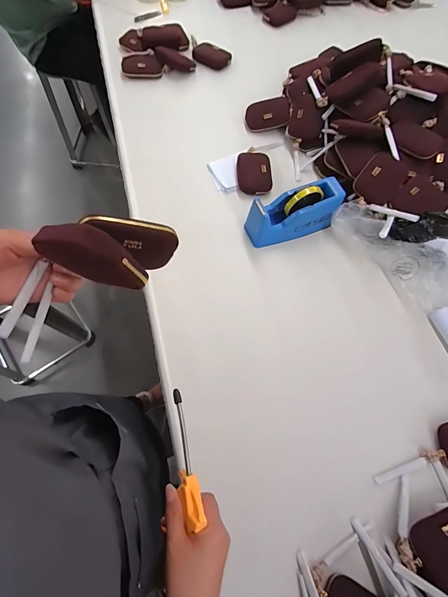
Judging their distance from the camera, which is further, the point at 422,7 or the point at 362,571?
the point at 422,7

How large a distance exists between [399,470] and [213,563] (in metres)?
0.347

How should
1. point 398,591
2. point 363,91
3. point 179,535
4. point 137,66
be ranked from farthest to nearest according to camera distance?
point 137,66 > point 363,91 > point 398,591 > point 179,535

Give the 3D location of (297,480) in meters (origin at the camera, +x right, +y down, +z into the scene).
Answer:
(0.135, 0.335, 0.525)

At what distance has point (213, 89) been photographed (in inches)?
33.77

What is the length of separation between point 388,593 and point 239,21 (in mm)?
1556

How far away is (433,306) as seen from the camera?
585 millimetres

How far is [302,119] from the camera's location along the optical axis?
0.745 m

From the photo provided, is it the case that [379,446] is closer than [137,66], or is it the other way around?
[379,446]

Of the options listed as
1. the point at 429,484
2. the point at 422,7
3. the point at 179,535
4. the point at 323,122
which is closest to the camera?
the point at 179,535

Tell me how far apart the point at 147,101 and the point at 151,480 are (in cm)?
96.4

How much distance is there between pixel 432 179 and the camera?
667 millimetres

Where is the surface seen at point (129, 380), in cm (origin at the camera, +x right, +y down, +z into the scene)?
(-42.6, 36.9, 128.8)

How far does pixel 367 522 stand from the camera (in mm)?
448

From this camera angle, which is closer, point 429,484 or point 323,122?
point 429,484

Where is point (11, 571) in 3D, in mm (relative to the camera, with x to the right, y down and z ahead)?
(-144, 185, 193)

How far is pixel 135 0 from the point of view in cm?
105.3

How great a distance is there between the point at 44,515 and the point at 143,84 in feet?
3.389

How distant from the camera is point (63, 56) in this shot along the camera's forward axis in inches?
48.27

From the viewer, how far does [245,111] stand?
2.633 feet

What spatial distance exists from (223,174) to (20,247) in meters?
0.528

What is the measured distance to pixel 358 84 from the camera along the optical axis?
66.1 cm

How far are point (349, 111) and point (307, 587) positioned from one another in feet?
3.025
